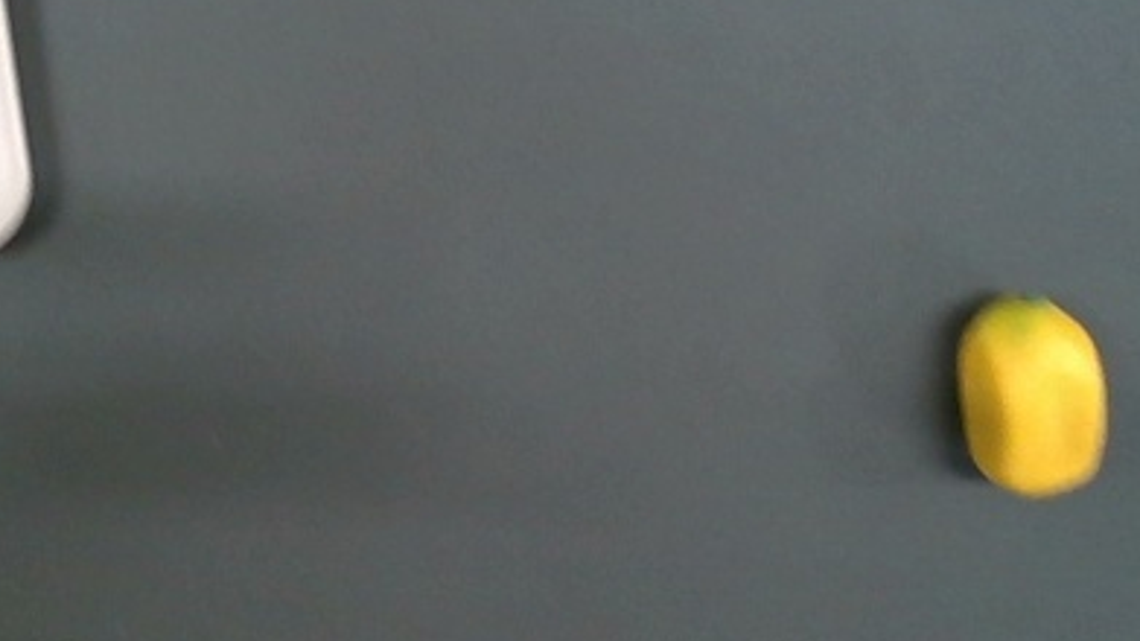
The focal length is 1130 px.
the lemon @ (1033, 386) long side (m) ... 0.079
